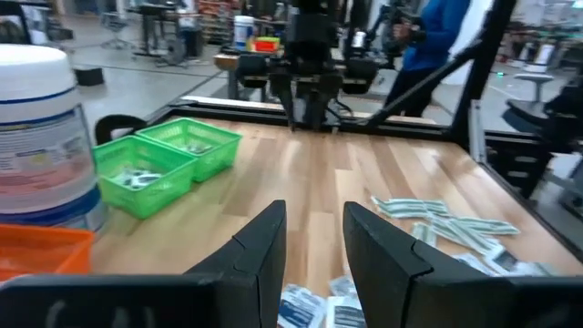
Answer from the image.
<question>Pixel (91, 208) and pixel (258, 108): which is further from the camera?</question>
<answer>pixel (258, 108)</answer>
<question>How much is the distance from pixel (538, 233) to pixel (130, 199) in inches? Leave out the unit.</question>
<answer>23.0</answer>
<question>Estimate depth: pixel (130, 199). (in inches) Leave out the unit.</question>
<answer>15.1</answer>
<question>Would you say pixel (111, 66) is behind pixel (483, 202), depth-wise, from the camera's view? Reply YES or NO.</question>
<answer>YES.</answer>
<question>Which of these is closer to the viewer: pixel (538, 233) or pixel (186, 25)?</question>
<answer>pixel (538, 233)</answer>
